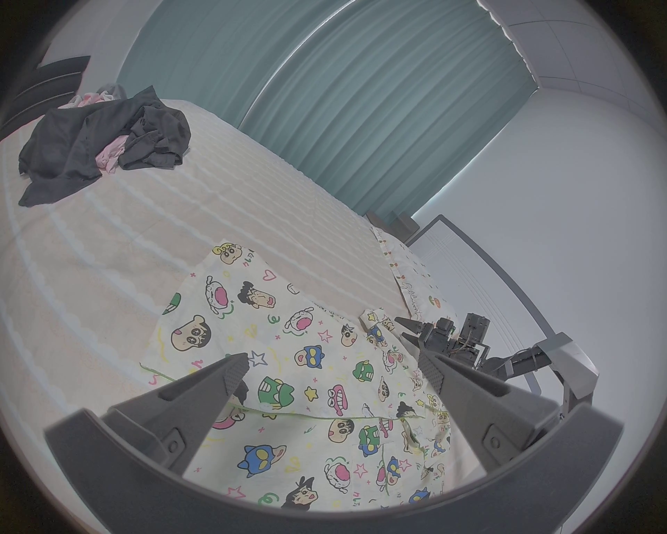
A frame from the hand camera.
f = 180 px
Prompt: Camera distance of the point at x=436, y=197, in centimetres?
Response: 145.2 centimetres.

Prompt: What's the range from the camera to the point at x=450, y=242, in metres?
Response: Depth: 1.106 metres.

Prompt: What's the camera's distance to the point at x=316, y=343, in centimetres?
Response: 29.4 centimetres.

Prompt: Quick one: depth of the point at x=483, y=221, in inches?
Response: The point at x=483, y=221 sits about 38.2 inches away.

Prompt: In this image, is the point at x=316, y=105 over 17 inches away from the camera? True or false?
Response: true

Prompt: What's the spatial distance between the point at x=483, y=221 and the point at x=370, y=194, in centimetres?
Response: It's about 93.5 centimetres.

